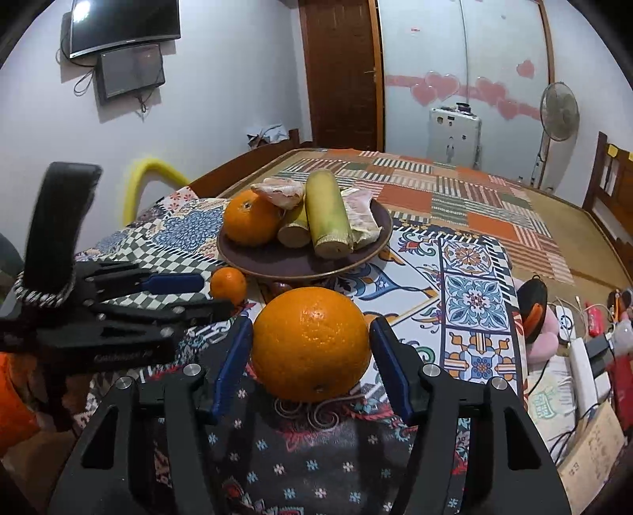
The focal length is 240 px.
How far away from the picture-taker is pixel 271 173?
1.050 meters

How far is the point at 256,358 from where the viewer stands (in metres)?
0.110

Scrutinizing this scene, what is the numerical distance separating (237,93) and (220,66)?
296mm

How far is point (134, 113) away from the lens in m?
0.878

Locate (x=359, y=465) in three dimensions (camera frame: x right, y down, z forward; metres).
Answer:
(0.028, 0.114, 0.101)

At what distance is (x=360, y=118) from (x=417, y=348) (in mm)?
2709

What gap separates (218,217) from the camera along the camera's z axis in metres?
0.362

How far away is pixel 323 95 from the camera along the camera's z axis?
2.281 meters

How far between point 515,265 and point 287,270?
59.9 cm

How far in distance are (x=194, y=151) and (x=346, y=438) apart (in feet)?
5.582

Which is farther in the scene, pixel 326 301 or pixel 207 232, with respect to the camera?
pixel 207 232

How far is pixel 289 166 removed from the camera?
110.3 centimetres

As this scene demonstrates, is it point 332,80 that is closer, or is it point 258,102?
point 258,102

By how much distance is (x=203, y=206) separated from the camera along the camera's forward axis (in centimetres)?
41.2

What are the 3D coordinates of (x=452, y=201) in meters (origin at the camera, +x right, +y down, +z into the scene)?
(0.501, -0.216, 0.731)

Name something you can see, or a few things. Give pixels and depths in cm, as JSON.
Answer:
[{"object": "big orange", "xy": [311, 344], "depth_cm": 10.2}]

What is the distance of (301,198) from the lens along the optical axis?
9.47 inches
